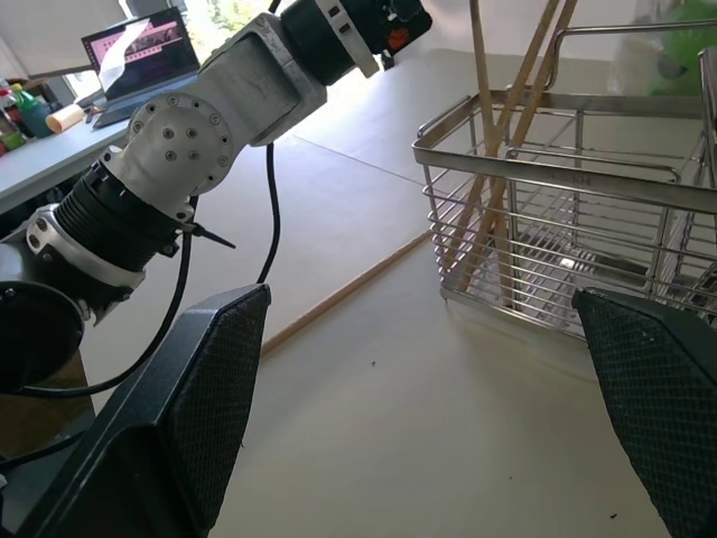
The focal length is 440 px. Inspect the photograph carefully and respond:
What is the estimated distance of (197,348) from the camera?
69mm

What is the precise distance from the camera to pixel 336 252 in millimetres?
449

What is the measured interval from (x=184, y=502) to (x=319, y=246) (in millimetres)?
407

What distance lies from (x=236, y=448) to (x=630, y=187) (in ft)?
0.64

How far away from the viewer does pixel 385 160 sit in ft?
1.93

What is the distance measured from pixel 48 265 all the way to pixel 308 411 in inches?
7.23

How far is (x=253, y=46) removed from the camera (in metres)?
0.23

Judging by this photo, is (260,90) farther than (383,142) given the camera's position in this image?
No

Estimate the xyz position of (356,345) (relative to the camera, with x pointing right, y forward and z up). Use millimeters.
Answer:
(3, 348, -61)

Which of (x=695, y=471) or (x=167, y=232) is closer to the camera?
(x=695, y=471)

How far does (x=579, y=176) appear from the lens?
20.5 centimetres

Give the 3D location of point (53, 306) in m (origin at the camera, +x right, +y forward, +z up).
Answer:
(-0.152, 0.222, -0.020)

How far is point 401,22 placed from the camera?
225mm

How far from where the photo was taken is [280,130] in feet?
0.82

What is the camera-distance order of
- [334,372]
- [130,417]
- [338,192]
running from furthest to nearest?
[338,192] → [334,372] → [130,417]

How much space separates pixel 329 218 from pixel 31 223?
30.9cm

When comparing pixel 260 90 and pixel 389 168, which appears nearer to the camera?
pixel 260 90

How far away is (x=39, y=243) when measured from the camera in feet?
0.77

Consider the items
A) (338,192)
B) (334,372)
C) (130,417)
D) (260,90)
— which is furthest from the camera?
(338,192)

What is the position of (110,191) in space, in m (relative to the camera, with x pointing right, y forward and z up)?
(-0.128, 0.231, 0.041)

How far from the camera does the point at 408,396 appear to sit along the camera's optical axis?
11.83 inches

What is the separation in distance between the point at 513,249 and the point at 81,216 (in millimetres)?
277

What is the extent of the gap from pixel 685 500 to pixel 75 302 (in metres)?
0.26
